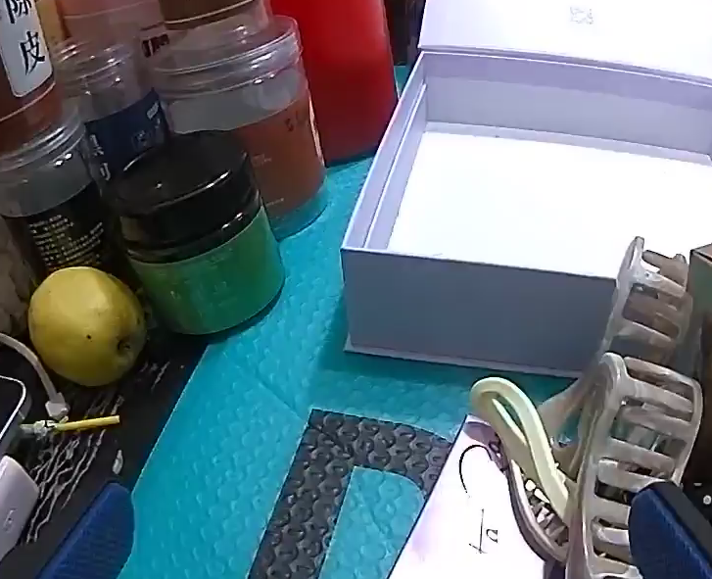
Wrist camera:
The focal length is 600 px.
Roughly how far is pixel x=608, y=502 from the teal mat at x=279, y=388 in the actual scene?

approx. 15.0 cm

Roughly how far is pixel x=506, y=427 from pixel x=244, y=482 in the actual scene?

approx. 10.4 cm

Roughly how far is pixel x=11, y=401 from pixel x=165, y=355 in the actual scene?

approx. 8.3 cm

